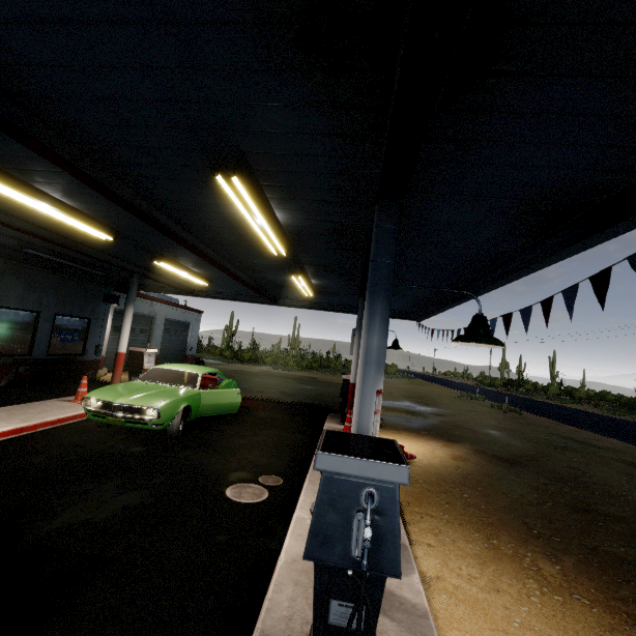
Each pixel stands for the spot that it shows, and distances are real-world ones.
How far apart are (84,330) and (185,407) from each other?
28.2 feet

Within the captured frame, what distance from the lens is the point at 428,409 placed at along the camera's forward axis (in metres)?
17.2

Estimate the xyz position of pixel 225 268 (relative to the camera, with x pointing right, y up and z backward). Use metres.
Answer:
(-2.31, 1.23, -8.15)

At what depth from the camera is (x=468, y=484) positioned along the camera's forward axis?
22.7 feet

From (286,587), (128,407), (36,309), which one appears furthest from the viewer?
(36,309)

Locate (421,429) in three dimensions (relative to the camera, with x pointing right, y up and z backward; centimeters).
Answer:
(365, -395, -1193)

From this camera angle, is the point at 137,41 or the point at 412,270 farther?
the point at 412,270

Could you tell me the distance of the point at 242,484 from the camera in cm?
567

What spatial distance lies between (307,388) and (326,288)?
11063 mm

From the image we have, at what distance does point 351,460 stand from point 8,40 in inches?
149

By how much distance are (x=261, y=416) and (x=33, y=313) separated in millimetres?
8645

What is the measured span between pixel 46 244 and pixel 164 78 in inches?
350

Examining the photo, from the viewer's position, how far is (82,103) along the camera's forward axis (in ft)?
9.32

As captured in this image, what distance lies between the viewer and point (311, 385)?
22.9 m

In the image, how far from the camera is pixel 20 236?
26.9 feet

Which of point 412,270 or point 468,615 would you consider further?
point 412,270

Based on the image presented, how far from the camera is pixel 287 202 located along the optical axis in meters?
4.39

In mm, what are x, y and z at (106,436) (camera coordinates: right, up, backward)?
(-4584, -2556, -7128)

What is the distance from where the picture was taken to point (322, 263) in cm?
733

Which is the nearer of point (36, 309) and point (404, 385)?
point (36, 309)

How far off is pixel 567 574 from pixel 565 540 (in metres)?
1.06

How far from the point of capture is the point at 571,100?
2.26 meters

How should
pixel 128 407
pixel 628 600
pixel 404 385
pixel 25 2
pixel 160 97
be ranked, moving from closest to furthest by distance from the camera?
pixel 25 2 → pixel 160 97 → pixel 628 600 → pixel 128 407 → pixel 404 385
